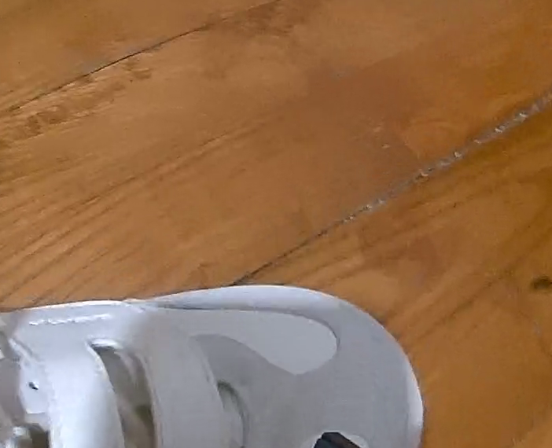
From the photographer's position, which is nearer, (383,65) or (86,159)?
(86,159)

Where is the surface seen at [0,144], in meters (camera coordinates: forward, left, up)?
(0.260, 0.130, 0.041)

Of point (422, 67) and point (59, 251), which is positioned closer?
point (59, 251)

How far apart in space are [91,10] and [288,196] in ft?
0.51

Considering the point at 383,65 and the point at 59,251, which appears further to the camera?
the point at 383,65

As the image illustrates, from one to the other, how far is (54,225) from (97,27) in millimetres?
124

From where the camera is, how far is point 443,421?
251mm

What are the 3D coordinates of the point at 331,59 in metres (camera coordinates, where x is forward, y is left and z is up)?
(0.325, -0.034, 0.093)

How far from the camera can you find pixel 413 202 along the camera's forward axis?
0.30 metres

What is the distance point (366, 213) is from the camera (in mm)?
286

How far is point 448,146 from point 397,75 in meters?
0.05

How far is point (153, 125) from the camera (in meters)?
0.28

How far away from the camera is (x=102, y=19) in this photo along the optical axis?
30.7 cm

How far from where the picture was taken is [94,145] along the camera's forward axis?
0.27 metres

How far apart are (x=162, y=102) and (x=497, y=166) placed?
0.19m

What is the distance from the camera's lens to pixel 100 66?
291 mm

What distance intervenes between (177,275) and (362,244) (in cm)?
8.9

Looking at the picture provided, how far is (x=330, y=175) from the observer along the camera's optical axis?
291 mm

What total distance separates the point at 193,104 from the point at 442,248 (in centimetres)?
14.3

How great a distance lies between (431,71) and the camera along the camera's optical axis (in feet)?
1.12

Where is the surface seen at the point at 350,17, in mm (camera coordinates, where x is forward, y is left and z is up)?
(345, -49, 126)
